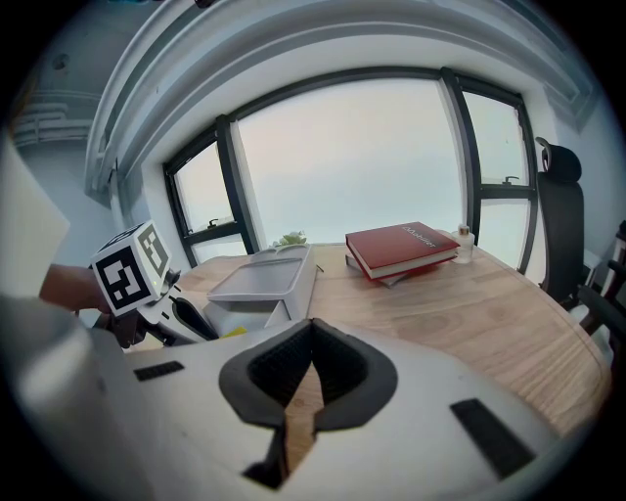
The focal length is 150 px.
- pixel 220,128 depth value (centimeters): 79
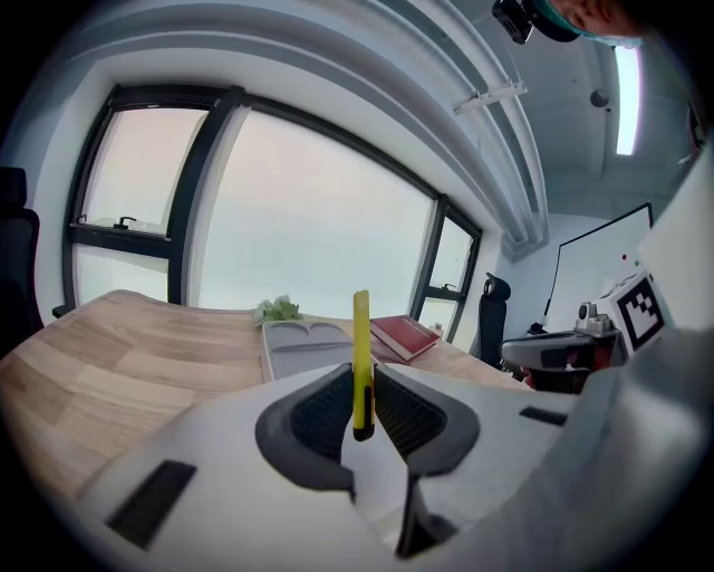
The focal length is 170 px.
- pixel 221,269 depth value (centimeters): 72
